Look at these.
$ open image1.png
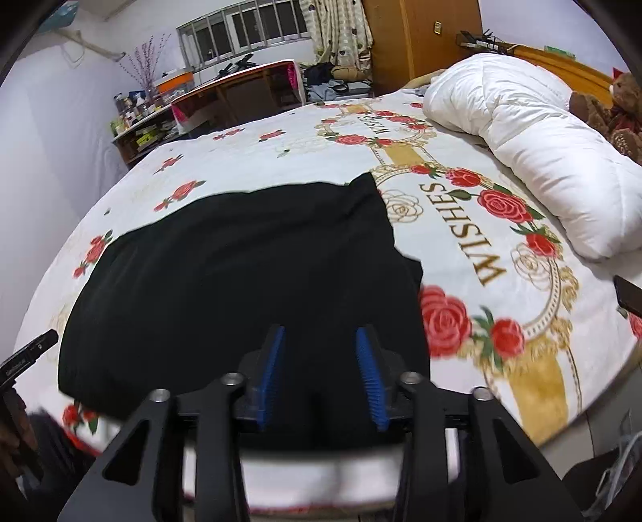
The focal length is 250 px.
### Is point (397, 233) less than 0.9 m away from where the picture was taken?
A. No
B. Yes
B

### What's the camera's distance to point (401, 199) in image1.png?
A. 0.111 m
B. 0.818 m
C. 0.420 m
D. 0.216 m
C

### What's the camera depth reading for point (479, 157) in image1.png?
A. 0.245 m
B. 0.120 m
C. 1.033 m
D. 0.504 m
D

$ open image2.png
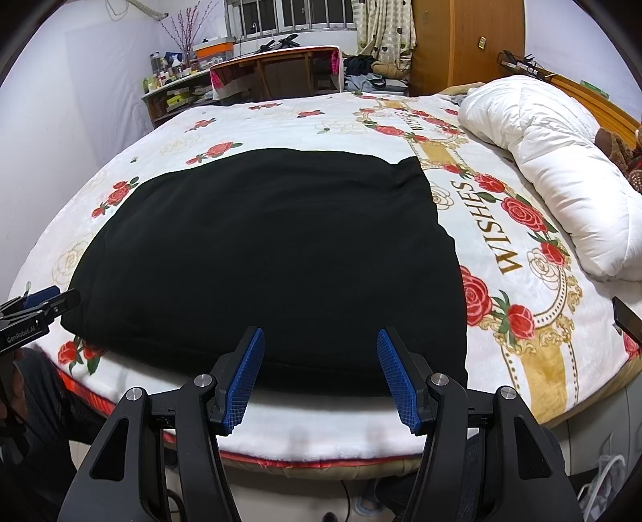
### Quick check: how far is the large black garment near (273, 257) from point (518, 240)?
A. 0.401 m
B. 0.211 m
A

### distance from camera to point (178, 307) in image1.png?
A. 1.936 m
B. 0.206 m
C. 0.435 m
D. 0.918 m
B

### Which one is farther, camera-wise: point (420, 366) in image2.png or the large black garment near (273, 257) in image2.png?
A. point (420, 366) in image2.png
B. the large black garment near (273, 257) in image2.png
B

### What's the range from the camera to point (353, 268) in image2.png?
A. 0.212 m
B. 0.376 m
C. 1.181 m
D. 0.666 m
A

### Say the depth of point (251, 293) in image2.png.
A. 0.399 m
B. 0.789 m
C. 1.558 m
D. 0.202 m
D

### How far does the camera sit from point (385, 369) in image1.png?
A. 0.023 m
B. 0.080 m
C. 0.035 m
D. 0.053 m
B

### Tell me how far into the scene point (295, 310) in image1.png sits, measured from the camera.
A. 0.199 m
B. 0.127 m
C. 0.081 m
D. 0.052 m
A

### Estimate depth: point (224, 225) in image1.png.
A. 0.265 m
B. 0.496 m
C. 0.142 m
A

